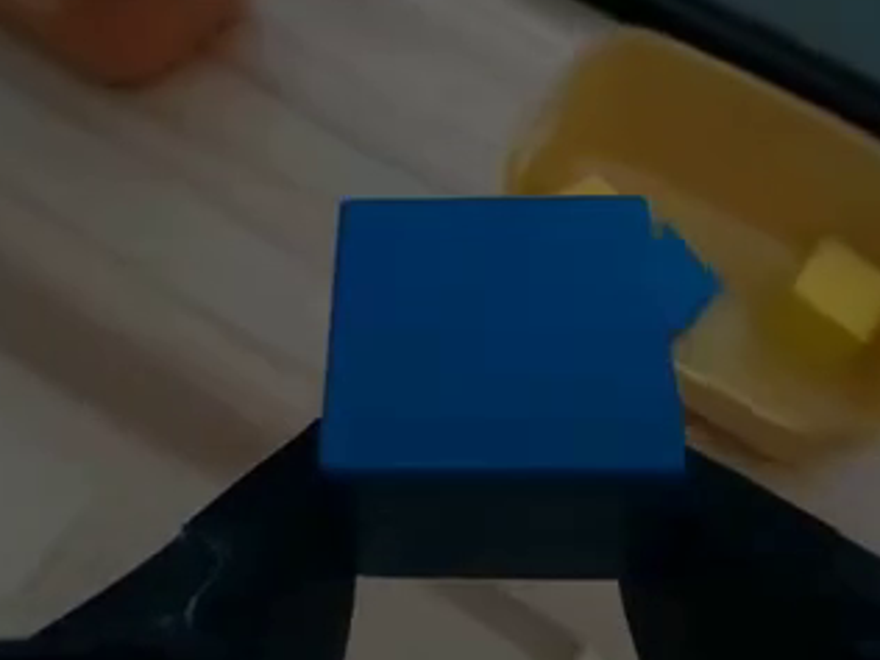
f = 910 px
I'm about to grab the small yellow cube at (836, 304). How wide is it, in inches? roughly 1.2 in
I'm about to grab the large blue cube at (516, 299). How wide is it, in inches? roughly 1.3 in
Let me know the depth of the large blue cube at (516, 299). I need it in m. Around 0.091 m.
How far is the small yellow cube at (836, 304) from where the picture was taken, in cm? The small yellow cube at (836, 304) sits about 30.9 cm away.
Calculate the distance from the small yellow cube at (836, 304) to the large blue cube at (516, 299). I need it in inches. approx 10.1 in
